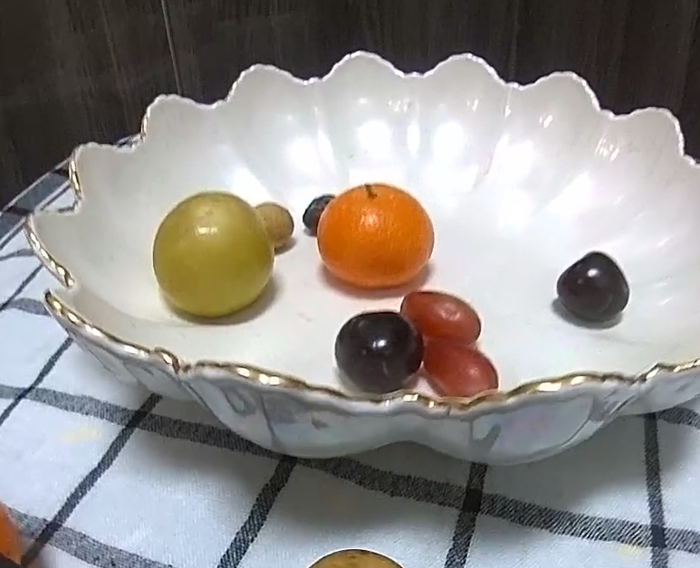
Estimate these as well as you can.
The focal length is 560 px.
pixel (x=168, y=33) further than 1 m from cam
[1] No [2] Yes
1
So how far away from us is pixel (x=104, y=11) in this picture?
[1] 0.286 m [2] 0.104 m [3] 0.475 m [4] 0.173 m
3
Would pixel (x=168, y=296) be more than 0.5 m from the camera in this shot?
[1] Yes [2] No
2
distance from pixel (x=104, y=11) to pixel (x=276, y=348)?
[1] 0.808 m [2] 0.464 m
2
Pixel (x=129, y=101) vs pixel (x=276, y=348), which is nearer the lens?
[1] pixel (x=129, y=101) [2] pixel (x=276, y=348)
2
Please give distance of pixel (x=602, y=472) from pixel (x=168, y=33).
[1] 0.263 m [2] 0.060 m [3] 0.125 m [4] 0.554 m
4
